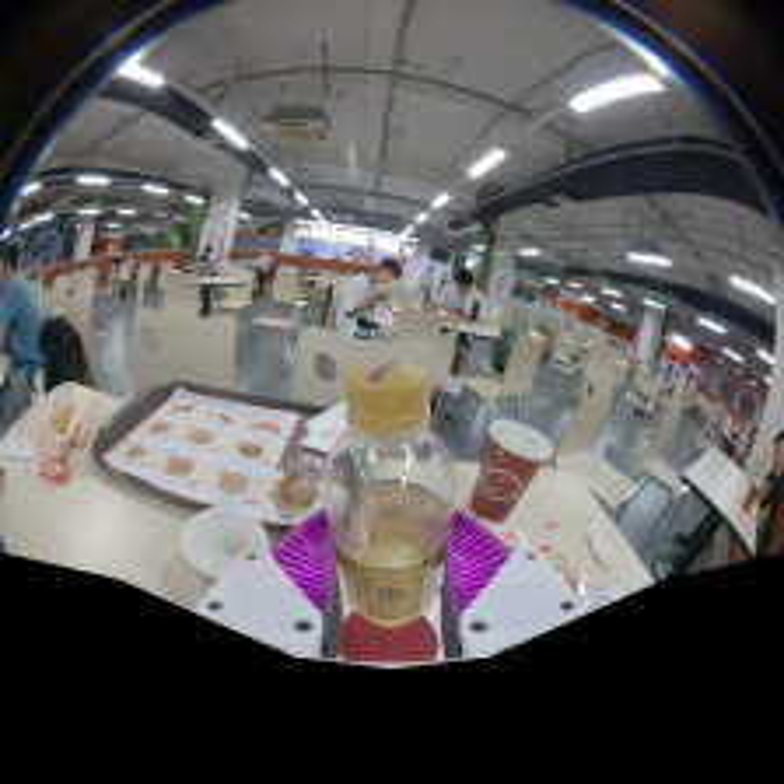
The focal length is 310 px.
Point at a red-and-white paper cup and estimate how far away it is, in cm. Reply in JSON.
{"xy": [516, 453], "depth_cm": 33.2}
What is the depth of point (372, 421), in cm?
9.1
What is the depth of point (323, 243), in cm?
664.3
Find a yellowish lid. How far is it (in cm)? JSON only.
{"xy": [390, 397], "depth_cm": 8.8}
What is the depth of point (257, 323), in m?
2.451
